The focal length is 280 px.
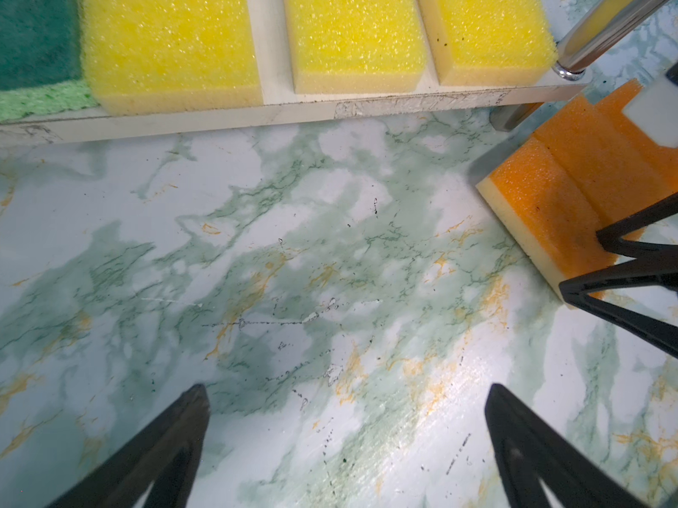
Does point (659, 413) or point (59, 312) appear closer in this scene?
point (59, 312)

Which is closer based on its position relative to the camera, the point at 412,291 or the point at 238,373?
the point at 238,373

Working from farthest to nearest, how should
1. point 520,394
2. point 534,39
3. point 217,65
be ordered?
point 520,394
point 534,39
point 217,65

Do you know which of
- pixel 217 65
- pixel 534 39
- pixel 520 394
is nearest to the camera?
pixel 217 65

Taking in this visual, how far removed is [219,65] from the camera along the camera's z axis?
12.4 centimetres

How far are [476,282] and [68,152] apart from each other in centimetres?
29.6

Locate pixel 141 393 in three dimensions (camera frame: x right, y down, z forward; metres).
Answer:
(-0.112, 0.074, 0.170)

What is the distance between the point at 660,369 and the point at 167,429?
1.108ft

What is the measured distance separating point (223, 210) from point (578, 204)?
27.3cm

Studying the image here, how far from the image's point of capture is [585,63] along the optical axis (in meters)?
0.179

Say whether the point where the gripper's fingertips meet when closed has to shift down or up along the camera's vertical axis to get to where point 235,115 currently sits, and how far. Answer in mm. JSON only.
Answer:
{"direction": "up", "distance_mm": 113}

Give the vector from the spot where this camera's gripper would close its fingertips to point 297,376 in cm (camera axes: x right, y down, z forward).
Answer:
(-2.7, 2.6, 8.7)

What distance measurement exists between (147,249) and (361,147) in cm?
16.4

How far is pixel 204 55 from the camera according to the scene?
12.3cm

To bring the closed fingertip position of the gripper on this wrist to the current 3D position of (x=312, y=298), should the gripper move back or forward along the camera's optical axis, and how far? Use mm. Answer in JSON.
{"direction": "forward", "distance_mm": 98}

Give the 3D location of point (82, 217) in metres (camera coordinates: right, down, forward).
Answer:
(-0.161, -0.022, 0.182)

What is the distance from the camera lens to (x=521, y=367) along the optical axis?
20.9 cm

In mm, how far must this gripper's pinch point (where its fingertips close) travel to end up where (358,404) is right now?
101

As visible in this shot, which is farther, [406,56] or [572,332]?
[572,332]

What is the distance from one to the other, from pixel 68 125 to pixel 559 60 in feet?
0.955

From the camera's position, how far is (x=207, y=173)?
0.200 meters

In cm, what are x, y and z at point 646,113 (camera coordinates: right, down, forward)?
(15.4, -6.5, 13.4)

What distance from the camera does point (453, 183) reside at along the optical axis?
23.1 cm

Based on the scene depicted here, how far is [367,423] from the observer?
185 millimetres

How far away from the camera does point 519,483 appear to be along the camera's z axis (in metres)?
0.082

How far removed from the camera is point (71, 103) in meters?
0.124
